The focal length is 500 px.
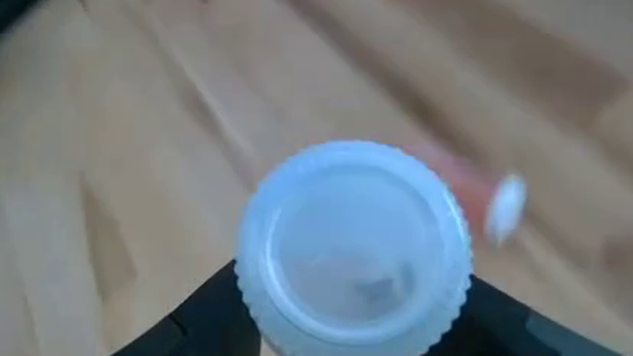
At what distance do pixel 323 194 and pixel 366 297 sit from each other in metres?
0.02

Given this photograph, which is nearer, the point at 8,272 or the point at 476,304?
the point at 476,304

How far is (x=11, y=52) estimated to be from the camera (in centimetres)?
46.7

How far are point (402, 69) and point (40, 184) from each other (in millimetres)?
278

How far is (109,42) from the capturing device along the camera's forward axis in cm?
41.6

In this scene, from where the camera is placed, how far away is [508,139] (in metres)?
0.25

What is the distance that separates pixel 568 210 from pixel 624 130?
4.7 cm

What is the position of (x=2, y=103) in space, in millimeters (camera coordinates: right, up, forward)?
(-285, 68, 433)

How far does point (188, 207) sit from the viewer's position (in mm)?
305

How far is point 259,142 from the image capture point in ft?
1.01

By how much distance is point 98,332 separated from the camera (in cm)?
28.6

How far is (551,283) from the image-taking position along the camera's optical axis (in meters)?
0.22

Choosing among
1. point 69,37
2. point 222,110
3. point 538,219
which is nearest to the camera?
point 538,219

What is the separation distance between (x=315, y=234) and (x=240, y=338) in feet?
0.07

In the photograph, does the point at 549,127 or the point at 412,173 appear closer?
the point at 412,173

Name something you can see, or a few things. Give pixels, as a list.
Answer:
- small clear plastic vial (357, 255)

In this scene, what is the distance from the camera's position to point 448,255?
0.242 feet

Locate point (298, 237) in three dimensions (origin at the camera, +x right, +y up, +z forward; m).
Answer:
(-0.003, -0.009, 0.076)
